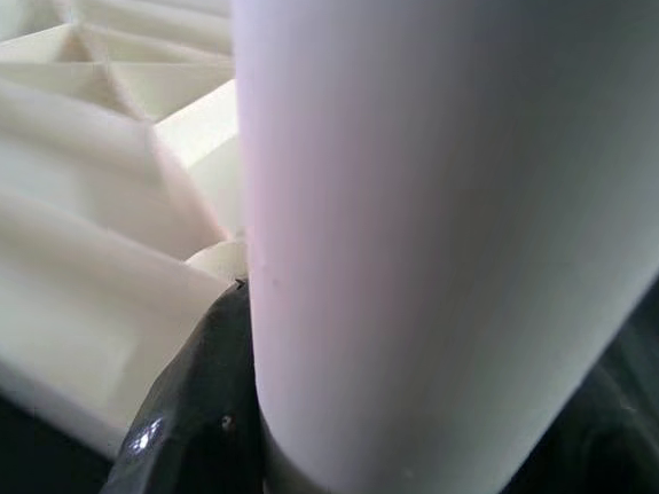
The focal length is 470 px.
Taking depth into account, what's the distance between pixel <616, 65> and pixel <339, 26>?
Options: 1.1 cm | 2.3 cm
2.3 cm

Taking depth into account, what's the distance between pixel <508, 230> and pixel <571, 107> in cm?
1.3 cm

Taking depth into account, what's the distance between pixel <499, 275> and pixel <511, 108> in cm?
1.8 cm

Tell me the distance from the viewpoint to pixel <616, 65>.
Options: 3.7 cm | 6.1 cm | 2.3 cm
3.7 cm

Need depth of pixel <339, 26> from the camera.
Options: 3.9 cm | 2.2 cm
3.9 cm

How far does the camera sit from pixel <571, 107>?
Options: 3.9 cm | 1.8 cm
3.9 cm

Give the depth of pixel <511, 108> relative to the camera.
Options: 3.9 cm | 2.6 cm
3.9 cm

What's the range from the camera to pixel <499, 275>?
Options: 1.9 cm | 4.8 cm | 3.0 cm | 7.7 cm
4.8 cm

